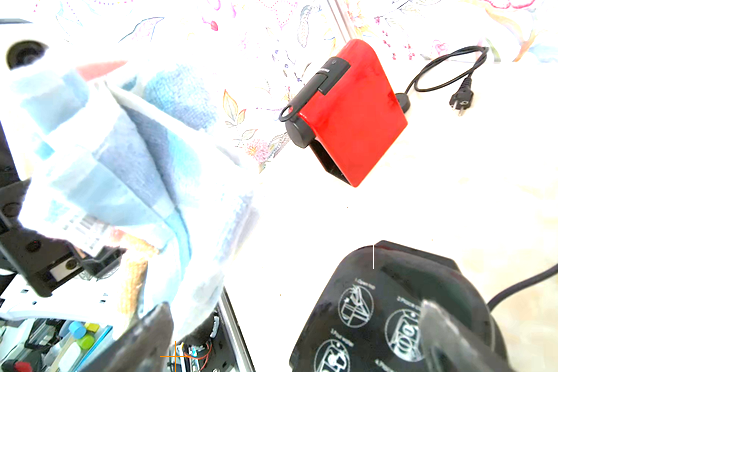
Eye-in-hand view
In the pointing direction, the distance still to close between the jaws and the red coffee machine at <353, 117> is 0.40 m.
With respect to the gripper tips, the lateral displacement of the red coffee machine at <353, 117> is 0.10 m to the right.
